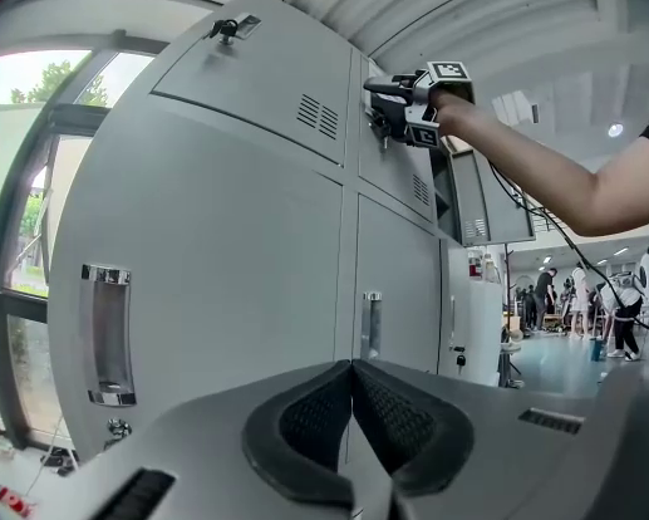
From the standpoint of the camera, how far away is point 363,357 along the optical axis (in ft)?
0.805

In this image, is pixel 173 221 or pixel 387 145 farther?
pixel 387 145

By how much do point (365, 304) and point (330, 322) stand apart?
0.211 feet

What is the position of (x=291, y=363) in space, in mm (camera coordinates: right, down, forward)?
(-37, 110, 185)

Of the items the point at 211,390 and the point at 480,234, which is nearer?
the point at 211,390

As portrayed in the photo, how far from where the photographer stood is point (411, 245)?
34.9 centimetres

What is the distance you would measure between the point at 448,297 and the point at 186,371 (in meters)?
0.520

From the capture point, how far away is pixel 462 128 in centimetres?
22.0

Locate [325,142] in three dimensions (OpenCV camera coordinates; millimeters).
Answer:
(-1, -171, 253)

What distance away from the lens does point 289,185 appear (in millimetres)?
211

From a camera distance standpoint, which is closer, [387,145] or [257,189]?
[257,189]

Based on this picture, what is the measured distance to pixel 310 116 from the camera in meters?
0.243

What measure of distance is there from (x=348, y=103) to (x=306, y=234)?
0.281m

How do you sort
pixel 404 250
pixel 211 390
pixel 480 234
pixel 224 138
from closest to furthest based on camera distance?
1. pixel 211 390
2. pixel 224 138
3. pixel 404 250
4. pixel 480 234

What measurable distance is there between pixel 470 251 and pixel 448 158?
0.463 m

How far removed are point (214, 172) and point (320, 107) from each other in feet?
0.674

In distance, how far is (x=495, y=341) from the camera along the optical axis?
0.674 m

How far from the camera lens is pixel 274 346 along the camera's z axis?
178mm

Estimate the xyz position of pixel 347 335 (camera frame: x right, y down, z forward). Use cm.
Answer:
(2.8, 9.9, 23.2)

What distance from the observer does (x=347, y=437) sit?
0.682 ft

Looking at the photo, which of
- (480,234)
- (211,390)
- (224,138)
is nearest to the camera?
(211,390)

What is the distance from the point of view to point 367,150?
30.7cm

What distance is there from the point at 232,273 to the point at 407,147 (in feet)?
1.538
